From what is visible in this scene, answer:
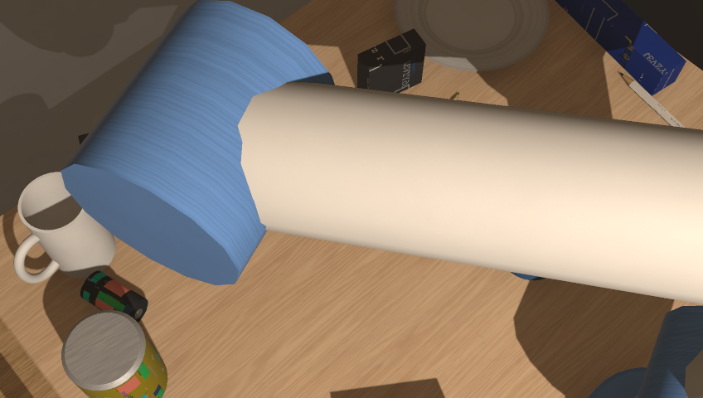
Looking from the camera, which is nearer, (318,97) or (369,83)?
(318,97)

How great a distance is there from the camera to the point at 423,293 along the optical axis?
2.910 feet

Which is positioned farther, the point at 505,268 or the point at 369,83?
the point at 369,83

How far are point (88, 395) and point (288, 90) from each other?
0.44 m

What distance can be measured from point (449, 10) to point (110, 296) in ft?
1.76

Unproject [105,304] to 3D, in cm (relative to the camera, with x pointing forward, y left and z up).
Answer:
(85.2, 24.7, -10.6)

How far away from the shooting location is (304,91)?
1.443 feet

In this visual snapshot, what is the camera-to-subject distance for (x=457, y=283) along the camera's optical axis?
892 millimetres

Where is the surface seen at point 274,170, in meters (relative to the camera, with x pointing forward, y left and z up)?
(0.424, 0.038, 0.014)

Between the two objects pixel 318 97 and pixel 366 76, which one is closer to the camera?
pixel 318 97

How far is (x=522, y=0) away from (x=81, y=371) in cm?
68.3

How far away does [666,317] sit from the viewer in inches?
27.46

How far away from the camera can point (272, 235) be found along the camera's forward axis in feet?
3.02

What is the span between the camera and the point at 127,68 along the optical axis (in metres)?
1.32

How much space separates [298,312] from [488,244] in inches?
19.44

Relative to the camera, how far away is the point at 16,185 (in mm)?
1325

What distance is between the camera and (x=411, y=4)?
1055mm
